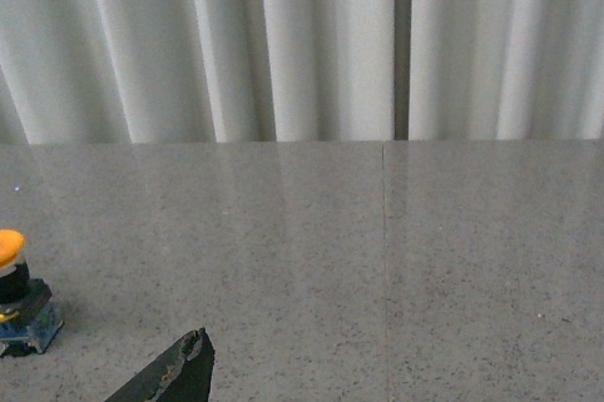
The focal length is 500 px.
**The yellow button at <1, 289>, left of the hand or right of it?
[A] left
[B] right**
A

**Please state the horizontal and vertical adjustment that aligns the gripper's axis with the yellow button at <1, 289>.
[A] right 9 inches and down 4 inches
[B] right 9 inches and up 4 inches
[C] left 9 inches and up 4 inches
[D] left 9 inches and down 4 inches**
D

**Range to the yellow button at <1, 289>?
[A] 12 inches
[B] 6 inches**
A

